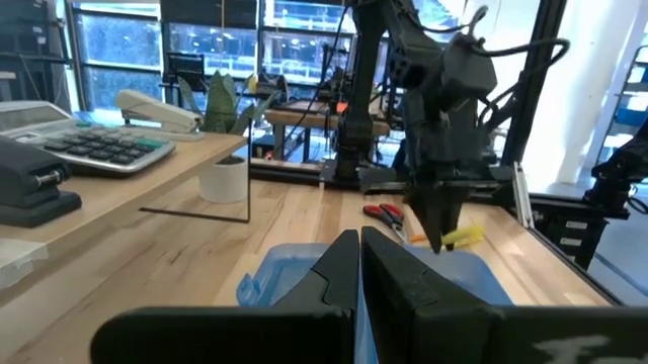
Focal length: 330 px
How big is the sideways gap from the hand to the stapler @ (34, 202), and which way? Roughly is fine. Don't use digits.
left: nineteen centimetres
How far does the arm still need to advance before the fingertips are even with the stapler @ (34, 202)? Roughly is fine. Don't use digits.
eight centimetres
